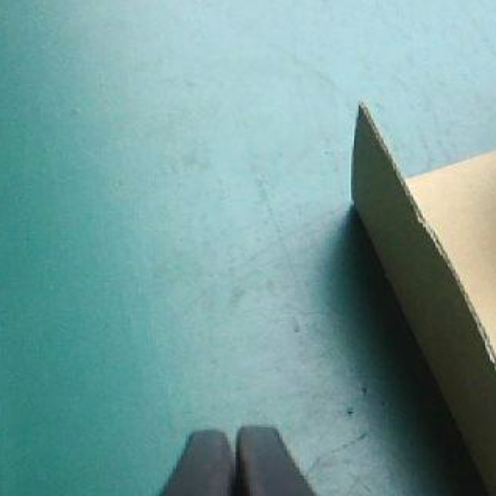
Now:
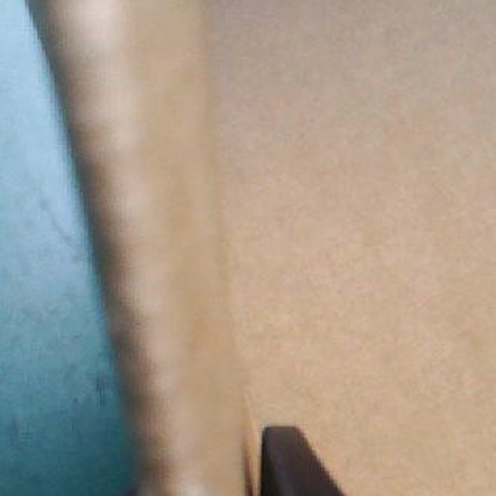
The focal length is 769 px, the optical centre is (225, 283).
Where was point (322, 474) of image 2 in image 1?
on the gripper
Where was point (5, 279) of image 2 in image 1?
[494, 115]
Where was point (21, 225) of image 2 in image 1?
out of view
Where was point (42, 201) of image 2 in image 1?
out of view
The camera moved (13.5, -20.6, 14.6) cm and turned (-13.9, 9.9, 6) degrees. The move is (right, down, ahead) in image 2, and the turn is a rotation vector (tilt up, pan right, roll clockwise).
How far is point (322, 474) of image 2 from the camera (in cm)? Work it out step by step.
Match in image 1: it moves with the camera, so can't triangulate
Depth by eye ≈ 10.0 cm
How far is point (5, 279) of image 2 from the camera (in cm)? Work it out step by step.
Match in image 1: (494, 115)
Lens distortion: small
With the camera's turn undone = (494, 115) rotated by (13.9, -9.9, -6) degrees = (339, -106)
Shift in y = -106 - 279 = -385 px
Pixels from centre = -106 - 283 = -389 px
Depth = (focal length × move down - pixels from centre × move ahead) / shift = (769 × (-20.6) - (-389) × 14.6) / (-385) = (-15841.4 - (-5679.4)) / (-385) = -10162 / (-385) = 26.4 cm
